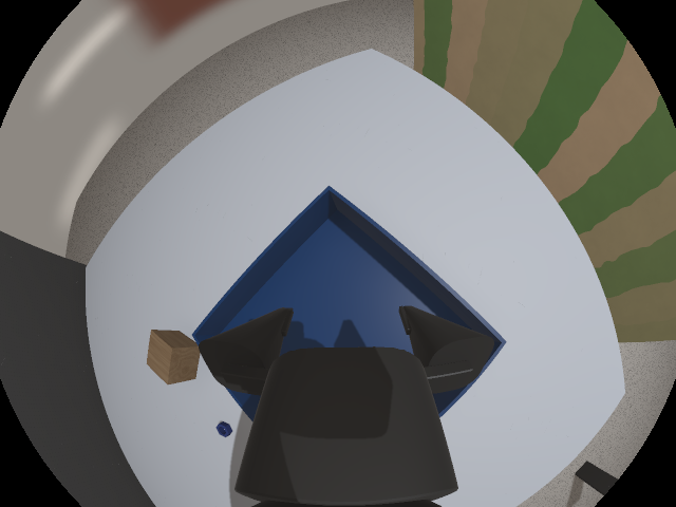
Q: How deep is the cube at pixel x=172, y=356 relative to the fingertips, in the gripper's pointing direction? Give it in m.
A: 0.034 meters
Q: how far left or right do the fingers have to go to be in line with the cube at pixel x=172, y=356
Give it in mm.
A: 205 millimeters to the left
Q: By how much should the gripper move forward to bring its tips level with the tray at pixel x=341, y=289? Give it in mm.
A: 103 millimeters
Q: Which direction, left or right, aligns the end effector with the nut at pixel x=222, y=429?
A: left
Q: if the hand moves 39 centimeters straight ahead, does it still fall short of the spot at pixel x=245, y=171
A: no
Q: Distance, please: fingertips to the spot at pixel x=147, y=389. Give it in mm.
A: 430 millimeters
